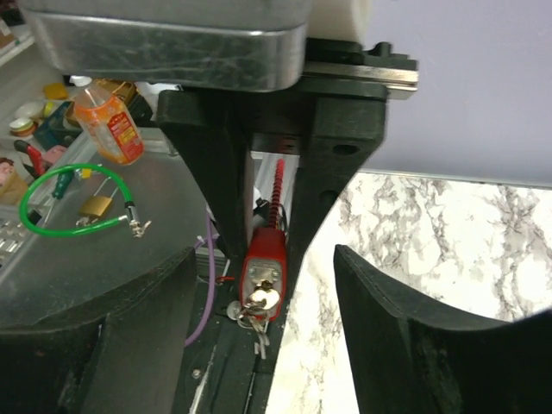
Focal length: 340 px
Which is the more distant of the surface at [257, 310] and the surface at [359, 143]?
The surface at [257, 310]
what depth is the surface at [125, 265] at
Around 59.0 cm
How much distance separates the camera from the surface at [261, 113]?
Around 11.8 cm
